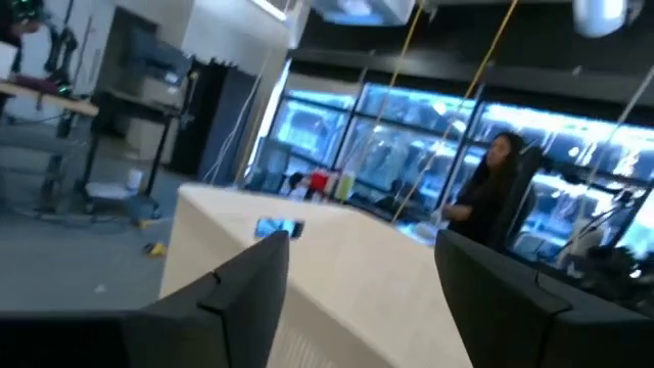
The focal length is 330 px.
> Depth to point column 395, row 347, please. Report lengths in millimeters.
The depth is 438mm.
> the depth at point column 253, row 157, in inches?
163.5in.
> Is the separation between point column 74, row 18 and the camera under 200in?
yes
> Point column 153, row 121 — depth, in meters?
The depth is 2.762m.
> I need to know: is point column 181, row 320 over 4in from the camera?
no
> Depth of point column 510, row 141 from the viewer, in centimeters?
Depth: 191.0cm.
